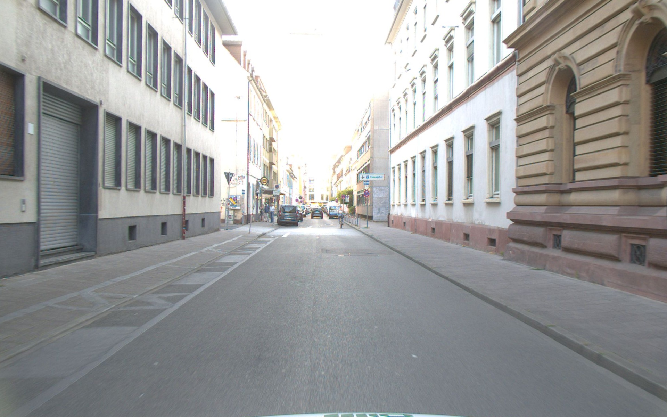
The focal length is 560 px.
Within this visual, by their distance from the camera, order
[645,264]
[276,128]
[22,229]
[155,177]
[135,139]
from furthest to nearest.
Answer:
1. [276,128]
2. [155,177]
3. [135,139]
4. [22,229]
5. [645,264]

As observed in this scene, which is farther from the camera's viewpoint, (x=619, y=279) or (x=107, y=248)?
(x=107, y=248)

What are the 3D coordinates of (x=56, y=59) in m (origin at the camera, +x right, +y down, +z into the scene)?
(-6.27, -3.07, 12.45)

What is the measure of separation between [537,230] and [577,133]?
9.02 feet

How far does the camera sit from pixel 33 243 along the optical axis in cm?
1151

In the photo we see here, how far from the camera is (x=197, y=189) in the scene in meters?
27.6

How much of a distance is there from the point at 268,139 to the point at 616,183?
5522 centimetres

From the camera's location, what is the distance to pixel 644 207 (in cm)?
1018

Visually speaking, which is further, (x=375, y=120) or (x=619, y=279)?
(x=375, y=120)

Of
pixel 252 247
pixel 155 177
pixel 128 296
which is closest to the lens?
pixel 128 296

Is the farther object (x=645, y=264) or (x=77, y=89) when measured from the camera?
(x=77, y=89)

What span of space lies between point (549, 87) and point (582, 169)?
257cm

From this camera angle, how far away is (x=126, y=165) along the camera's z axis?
17076mm

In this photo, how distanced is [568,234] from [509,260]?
11.4ft

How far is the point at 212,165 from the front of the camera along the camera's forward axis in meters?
31.2

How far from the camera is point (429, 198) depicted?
95.2ft

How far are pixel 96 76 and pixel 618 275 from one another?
13.0m

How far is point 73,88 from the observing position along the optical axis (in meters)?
13.3

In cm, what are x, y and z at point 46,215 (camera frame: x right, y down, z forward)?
(-669, 22, 1284)

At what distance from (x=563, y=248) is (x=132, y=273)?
994cm

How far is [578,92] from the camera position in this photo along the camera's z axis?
39.2ft

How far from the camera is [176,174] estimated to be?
77.6ft

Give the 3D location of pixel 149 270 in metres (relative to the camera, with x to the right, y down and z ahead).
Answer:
(-4.68, 1.54, 13.83)
